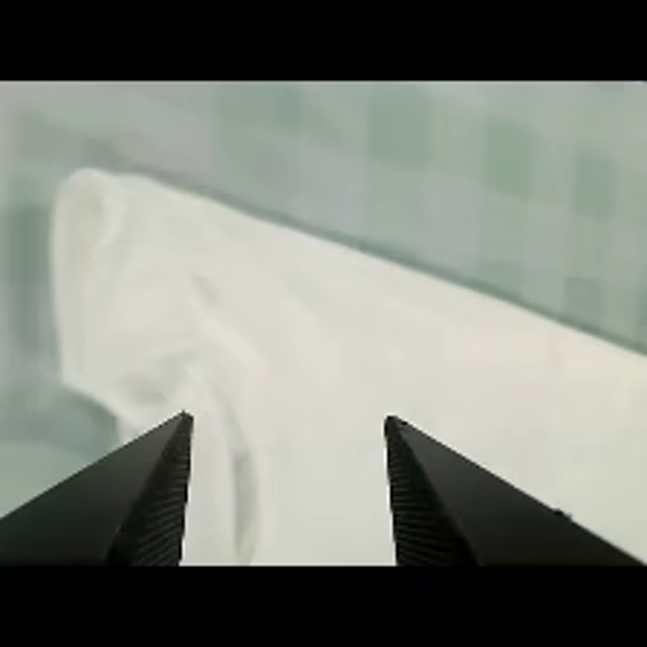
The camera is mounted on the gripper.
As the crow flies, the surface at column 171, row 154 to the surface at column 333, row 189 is 0.078 m.
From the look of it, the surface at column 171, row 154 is 0.271 m from the camera.
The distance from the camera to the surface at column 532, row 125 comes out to 0.383 m.
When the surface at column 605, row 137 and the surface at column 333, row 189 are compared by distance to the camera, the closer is the surface at column 333, row 189.
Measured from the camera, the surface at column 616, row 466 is 0.448 m away.
